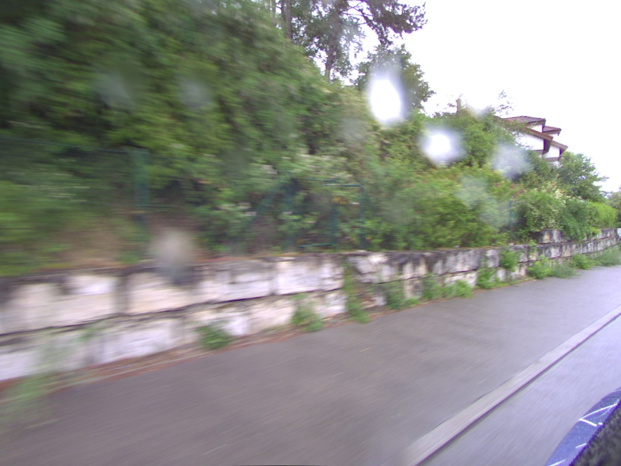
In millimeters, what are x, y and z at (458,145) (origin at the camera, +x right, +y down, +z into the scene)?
(6715, -3882, 18134)

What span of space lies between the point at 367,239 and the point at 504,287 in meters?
4.02

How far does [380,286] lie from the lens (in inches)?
264

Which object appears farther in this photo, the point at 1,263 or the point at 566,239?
the point at 566,239

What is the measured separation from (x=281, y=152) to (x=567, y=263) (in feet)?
37.3

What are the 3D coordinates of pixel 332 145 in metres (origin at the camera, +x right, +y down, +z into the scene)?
(0.47, -1.82, 8.34)

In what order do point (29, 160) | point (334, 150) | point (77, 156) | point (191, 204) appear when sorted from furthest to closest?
point (334, 150)
point (191, 204)
point (77, 156)
point (29, 160)

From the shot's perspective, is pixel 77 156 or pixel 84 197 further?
pixel 77 156

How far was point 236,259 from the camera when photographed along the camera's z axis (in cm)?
489

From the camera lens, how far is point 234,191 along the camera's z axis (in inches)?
236

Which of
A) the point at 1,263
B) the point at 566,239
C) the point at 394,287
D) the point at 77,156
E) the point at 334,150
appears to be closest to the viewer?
the point at 1,263

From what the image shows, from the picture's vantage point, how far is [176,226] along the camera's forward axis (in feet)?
18.2

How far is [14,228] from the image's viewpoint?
3.91 meters

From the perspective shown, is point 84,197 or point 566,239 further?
point 566,239

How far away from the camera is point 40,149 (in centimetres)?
461

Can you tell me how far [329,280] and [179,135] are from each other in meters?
3.03

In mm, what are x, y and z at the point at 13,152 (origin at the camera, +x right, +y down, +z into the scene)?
(-3588, -941, 4400)

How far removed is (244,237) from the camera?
5663 millimetres

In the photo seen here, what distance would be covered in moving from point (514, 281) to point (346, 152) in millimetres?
5442

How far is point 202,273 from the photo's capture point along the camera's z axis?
4386 mm

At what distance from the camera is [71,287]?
343cm

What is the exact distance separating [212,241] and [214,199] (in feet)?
2.13

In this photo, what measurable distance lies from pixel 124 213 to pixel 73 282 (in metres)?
1.76
